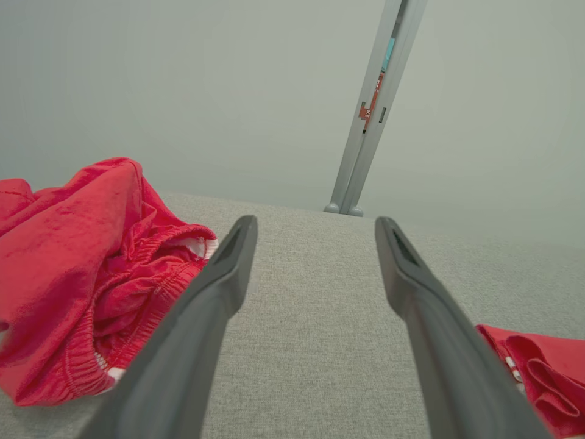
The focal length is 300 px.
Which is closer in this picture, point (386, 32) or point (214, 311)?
point (214, 311)

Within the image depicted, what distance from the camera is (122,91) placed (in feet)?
1.992

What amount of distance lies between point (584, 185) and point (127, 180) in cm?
110.7

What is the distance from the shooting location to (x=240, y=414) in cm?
19.1

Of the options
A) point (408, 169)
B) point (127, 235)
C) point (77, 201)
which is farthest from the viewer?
point (408, 169)

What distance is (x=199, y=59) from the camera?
1.917 ft

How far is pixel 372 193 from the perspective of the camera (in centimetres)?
76.4

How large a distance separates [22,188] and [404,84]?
66.0 cm

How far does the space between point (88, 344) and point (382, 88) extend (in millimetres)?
660

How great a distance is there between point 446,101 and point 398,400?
0.654m

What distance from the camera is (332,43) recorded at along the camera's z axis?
581 mm

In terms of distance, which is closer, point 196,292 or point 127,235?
point 196,292

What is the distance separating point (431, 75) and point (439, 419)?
0.719 metres

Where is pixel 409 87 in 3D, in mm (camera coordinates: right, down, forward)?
(257, -290, 633)

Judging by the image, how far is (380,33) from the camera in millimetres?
576

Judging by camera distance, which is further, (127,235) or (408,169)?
(408,169)

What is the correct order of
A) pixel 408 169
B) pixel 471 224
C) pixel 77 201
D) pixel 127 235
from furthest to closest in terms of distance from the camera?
pixel 471 224 > pixel 408 169 > pixel 127 235 > pixel 77 201

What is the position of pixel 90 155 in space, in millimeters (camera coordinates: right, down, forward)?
(-448, -143, 669)

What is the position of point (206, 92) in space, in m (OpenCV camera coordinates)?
(-0.178, -0.264, 0.617)

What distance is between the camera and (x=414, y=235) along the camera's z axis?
445 mm

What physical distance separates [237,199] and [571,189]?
3.056 ft

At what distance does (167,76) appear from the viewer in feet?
1.958

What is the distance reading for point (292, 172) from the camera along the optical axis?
0.720 meters
